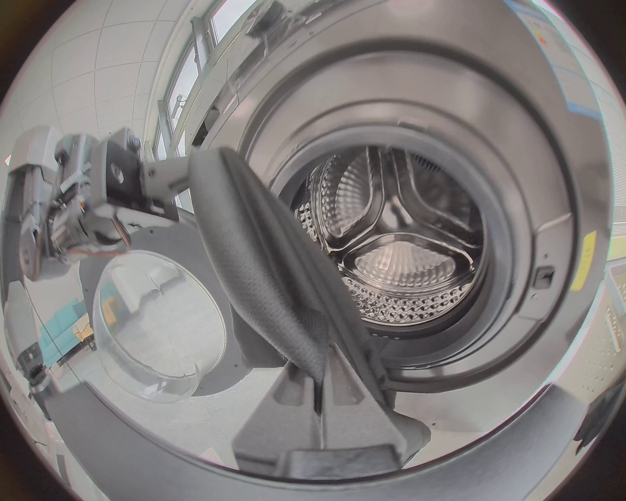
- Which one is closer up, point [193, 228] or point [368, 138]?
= point [368, 138]
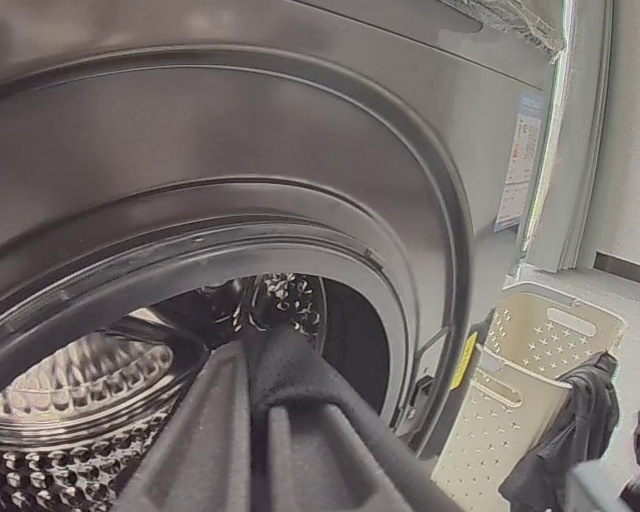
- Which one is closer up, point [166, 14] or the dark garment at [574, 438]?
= point [166, 14]
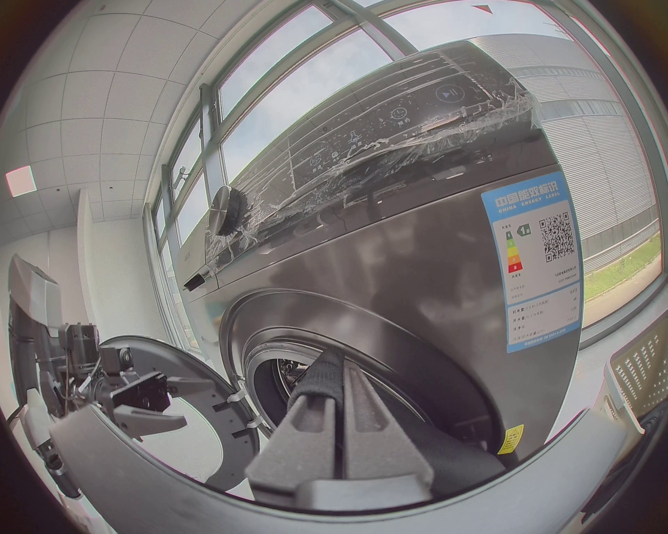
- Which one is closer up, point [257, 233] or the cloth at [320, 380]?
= cloth at [320, 380]
